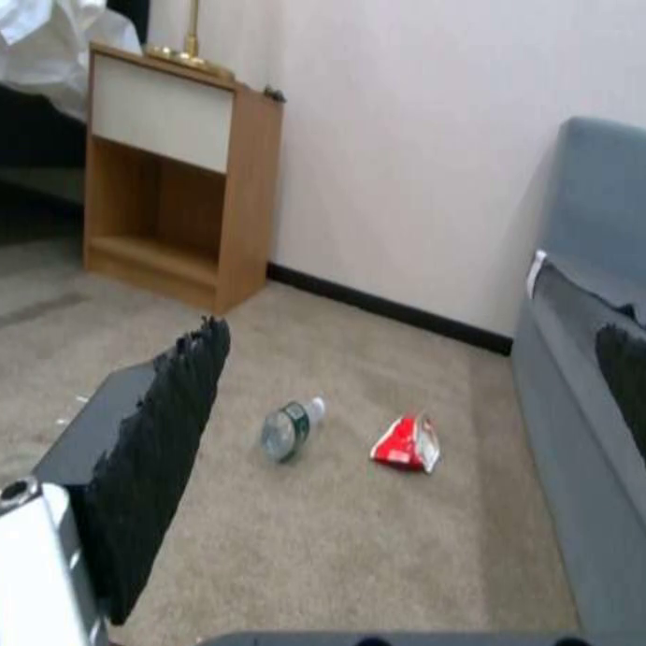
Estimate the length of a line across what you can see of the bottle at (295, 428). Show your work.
True size ~ 7.0 cm
Edge pixels: (274, 411), (308, 438)
Size in pixels = sqrt((308 - 274)**2 + (438 - 411)**2) = 43 px
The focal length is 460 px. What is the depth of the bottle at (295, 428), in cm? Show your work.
Depth = focal length * true size / size in pixels = 460 * 7.0 / 43 = 74.9 cm
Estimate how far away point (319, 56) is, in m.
1.43
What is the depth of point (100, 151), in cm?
118.8
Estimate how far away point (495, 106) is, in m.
1.38
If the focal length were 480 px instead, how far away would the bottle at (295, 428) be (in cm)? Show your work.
Depth = focal length * true size / size in pixels = 480 * 7.0 / 43 = 78.1 cm
